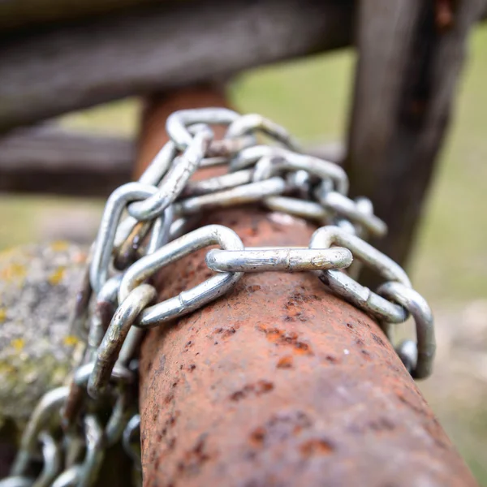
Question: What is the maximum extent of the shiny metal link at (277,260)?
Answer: My estimate is 0.041 metres.

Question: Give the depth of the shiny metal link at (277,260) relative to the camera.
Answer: The camera is 0.235 metres from the shiny metal link at (277,260).

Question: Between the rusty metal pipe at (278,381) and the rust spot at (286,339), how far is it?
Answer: Around 0.016 metres.

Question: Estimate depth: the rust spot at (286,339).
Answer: Close to 0.222 metres.

